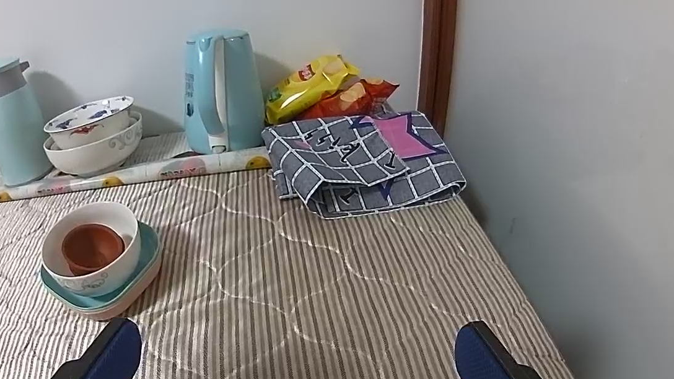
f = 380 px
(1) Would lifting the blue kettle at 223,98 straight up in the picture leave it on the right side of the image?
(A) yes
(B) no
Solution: B
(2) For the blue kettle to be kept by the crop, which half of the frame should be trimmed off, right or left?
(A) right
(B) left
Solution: A
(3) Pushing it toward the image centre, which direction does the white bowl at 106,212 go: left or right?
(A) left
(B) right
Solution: B
